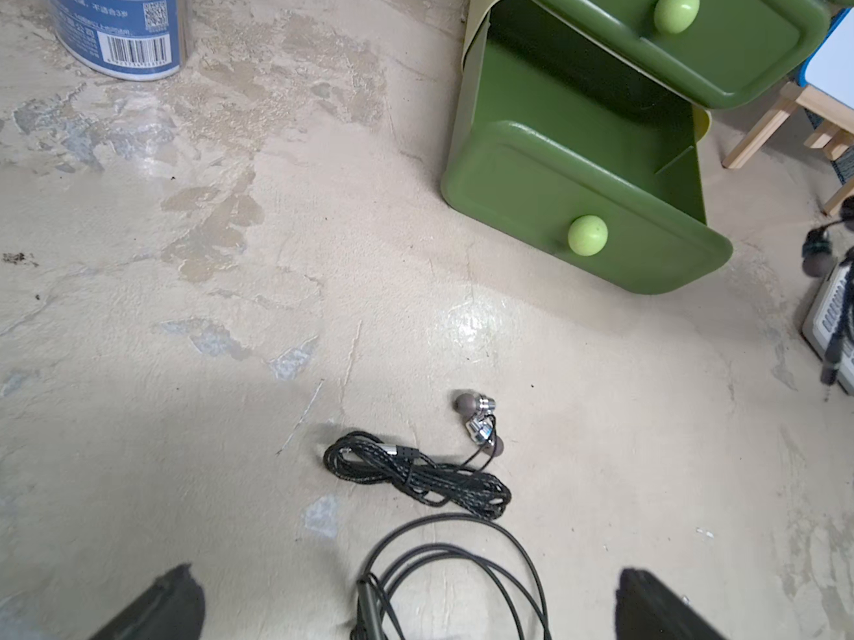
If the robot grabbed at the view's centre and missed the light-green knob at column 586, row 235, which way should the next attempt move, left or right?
Right
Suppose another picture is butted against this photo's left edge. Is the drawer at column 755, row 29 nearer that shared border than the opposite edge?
No
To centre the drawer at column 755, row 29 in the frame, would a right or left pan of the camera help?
Right
